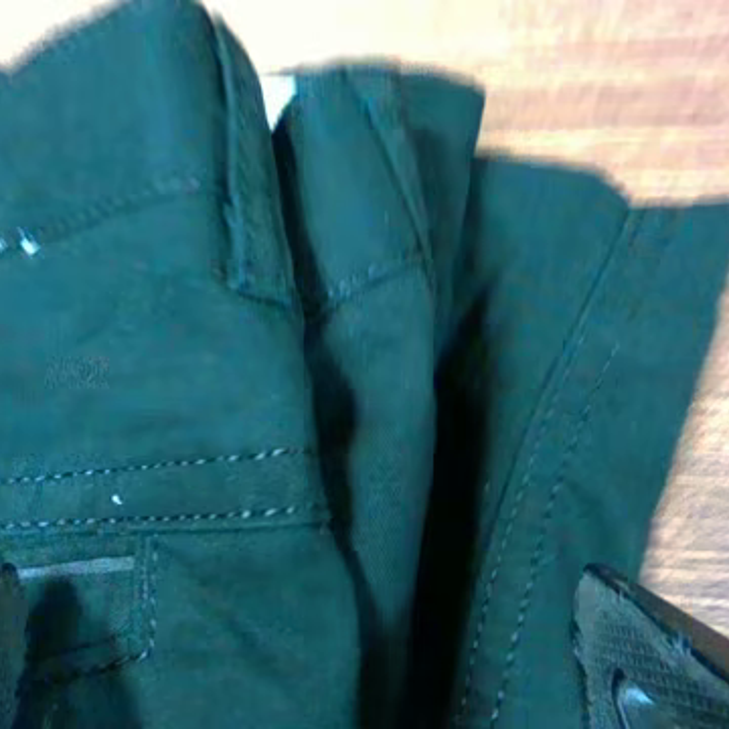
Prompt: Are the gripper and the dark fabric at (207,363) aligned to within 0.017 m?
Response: no

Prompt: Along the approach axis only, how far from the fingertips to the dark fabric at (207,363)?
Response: 0.031 m

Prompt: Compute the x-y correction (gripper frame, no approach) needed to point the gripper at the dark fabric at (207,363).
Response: left 0.016 m, up 0.023 m

